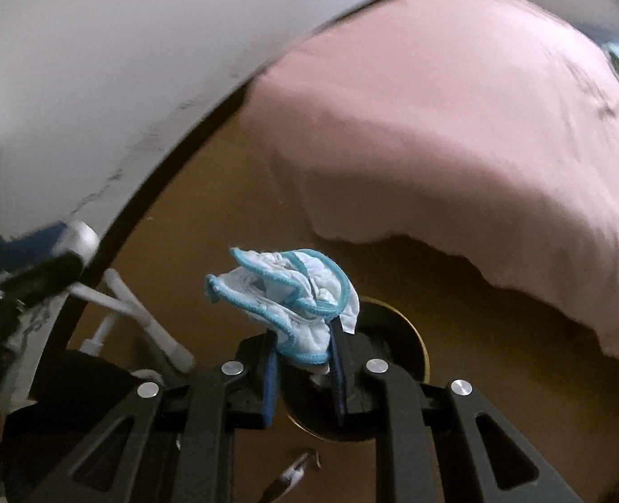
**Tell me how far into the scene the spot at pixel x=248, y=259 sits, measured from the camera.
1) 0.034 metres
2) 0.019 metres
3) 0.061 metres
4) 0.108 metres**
4)

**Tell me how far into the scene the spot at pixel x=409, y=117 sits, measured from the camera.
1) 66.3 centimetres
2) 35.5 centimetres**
2)

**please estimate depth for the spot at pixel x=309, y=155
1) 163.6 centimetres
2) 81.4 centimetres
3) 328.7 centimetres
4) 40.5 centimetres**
4)

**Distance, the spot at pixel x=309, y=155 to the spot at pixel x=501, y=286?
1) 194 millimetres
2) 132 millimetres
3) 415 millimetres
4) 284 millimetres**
3)

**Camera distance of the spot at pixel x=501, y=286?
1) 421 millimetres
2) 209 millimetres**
1)

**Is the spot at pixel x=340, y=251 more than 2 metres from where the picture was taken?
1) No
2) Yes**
1)

